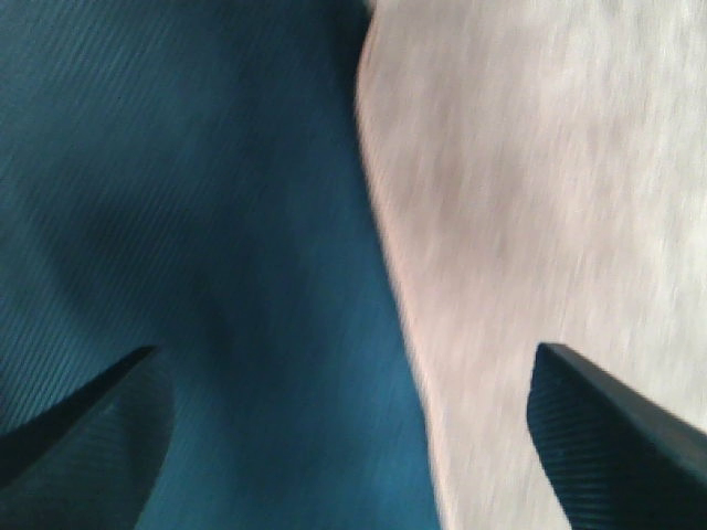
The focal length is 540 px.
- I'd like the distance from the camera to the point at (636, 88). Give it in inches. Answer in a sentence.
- The range from the camera to the point at (636, 88) is 6.6 in.
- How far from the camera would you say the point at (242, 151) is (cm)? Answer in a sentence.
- Measured from the camera, the point at (242, 151) is 15.0 cm away.
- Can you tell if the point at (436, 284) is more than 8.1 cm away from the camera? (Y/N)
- Y
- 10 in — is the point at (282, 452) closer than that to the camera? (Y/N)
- Y
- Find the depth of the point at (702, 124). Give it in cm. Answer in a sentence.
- Seen from the camera, the point at (702, 124) lies at a depth of 17.3 cm.
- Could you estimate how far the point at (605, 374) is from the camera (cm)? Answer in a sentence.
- Relative to the camera, the point at (605, 374) sits at a depth of 10.3 cm.
